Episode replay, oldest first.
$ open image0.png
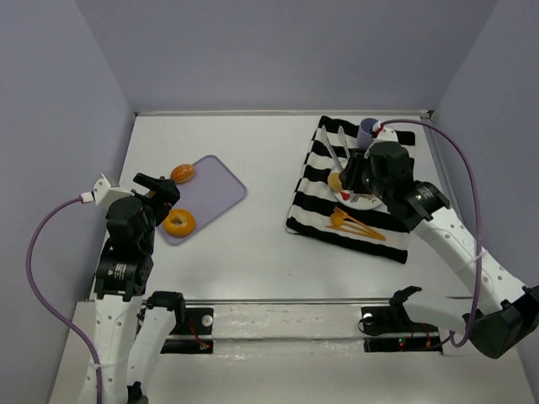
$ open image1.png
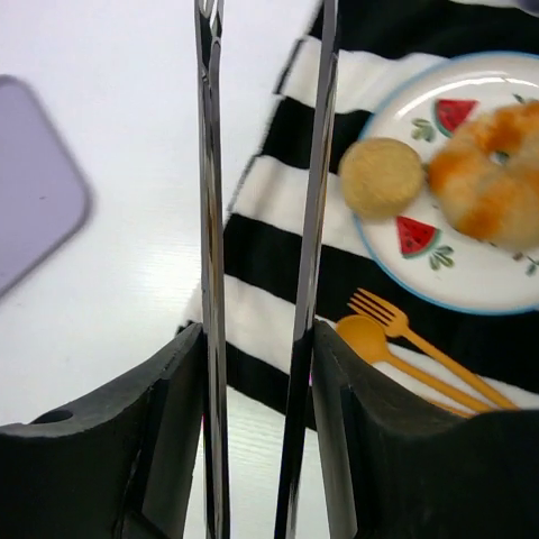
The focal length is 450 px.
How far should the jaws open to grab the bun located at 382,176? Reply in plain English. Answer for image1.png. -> 2.5 inches wide.
